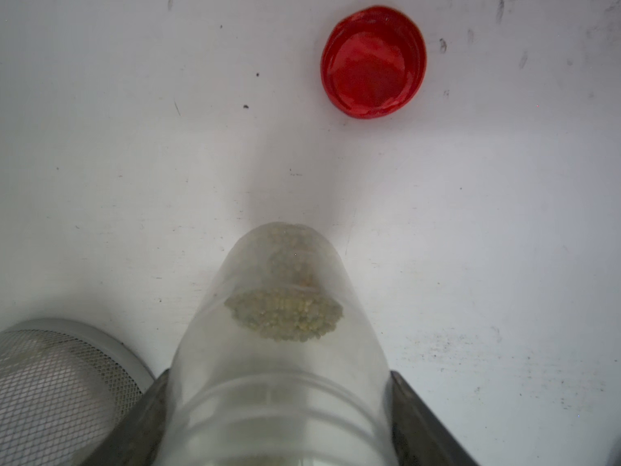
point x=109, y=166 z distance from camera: 193 millimeters
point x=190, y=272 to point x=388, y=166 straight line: 169 millimeters
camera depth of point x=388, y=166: 206 millimeters
